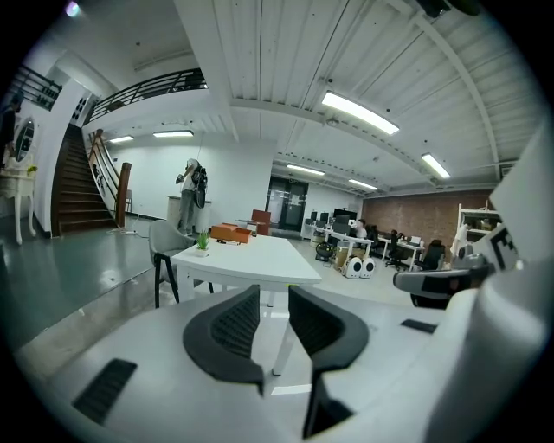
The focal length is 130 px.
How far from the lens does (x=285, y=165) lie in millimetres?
4441

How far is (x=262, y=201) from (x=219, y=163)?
60.49 inches

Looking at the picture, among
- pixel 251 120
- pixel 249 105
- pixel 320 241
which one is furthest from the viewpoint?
pixel 320 241

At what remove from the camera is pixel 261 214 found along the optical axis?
324.0 centimetres

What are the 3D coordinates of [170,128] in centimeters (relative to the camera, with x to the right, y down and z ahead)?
(-289.1, -257.1, 252.5)

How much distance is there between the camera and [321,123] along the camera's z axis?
1981 mm

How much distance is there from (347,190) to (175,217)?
5.929m

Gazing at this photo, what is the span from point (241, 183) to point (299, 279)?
125.78 inches

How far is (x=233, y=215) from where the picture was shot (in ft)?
10.814

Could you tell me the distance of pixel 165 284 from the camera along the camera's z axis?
1290mm

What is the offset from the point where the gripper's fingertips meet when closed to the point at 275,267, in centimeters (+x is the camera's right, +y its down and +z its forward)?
(-1.2, 14.9, 45.1)

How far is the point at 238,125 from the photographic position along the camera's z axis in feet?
8.691

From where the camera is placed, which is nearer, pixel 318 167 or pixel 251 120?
pixel 251 120

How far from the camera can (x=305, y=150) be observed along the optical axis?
3515mm

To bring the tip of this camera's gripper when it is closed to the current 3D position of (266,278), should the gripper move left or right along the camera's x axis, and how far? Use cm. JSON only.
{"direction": "left", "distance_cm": 4.8}

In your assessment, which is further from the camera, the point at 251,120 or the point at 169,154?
the point at 169,154

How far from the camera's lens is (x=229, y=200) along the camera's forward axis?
10.672ft

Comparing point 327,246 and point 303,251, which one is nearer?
point 327,246

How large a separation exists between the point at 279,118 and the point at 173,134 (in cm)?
256.6

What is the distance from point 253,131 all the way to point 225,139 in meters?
0.809

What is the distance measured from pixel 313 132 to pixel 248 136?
1720 mm

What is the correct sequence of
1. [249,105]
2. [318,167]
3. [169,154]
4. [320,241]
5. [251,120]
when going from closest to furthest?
[249,105], [251,120], [169,154], [318,167], [320,241]

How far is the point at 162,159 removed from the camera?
2864 millimetres

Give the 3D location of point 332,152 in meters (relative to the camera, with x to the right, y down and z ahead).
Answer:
(1.590, -1.975, 3.289)

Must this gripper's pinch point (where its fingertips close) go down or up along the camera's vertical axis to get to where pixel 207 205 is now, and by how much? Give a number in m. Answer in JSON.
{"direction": "up", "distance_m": 0.436}

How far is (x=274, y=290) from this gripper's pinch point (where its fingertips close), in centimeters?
43.6

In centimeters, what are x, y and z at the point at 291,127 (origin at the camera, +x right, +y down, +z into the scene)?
(33.0, -214.6, 257.5)
